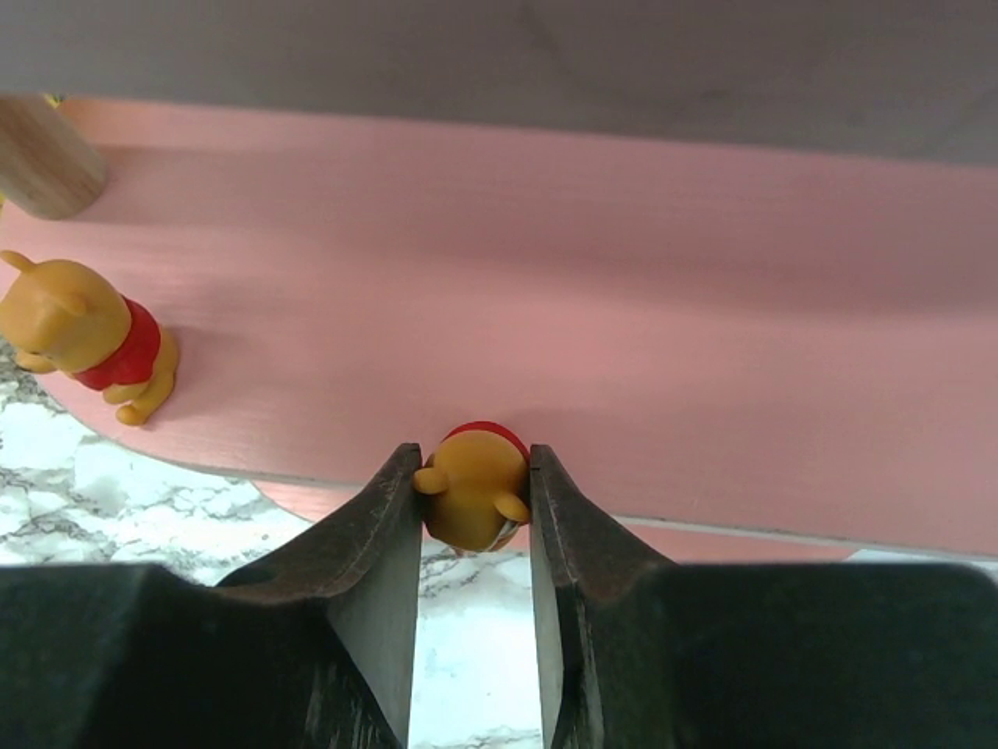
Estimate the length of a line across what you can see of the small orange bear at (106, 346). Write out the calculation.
True size: about 4.5 cm
Edges: (8, 292), (173, 383)
Size in the image = sqrt((173 - 8)^2 + (383 - 292)^2) = 188 px
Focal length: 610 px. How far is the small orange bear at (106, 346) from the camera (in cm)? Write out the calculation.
Depth = focal length * true size / size in the image = 610 * 4.5 / 188 = 14.6 cm
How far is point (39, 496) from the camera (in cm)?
36.2
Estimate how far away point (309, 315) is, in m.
0.18
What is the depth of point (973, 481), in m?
0.17
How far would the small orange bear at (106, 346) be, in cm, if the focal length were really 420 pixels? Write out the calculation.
Depth = focal length * true size / size in the image = 420 * 4.5 / 188 = 10.1 cm
